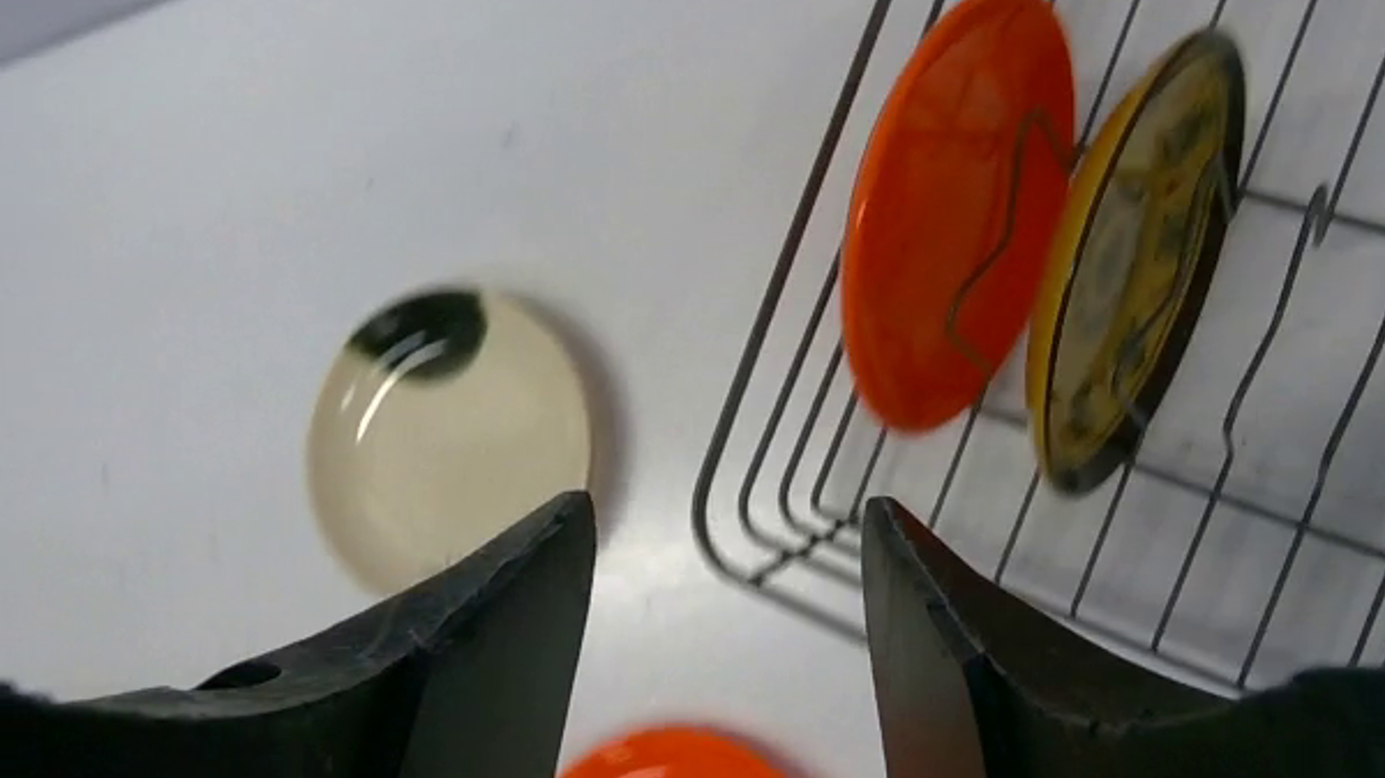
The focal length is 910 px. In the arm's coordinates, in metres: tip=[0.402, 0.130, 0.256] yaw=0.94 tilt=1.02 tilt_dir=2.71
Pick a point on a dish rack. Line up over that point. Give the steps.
Dish rack: at (1284, 529)
Where the gripper would land: (924, 516)
Offset right in the picture ≈ 0.132 m
Offset up in the picture ≈ -0.004 m
Picture right, in the arm's axes = (cos(yaw), sin(yaw)) = (cos(0.94), sin(0.94)) = (0.590, 0.808)
Picture up, in the arm's axes = (-sin(yaw), cos(yaw)) = (-0.808, 0.590)
Move = offset right · picture right + offset up · picture up = 0.132 · (0.590, 0.808) + (-0.004) · (-0.808, 0.590) = (0.081, 0.104) m
Target = tip + move = (0.402, 0.130) + (0.081, 0.104) = (0.483, 0.234) m
Length of the move = √(0.081² + 0.104²) = 0.132 m
Lined up already (within 0.02 m)? 0.132 ≥ 0.02, so no
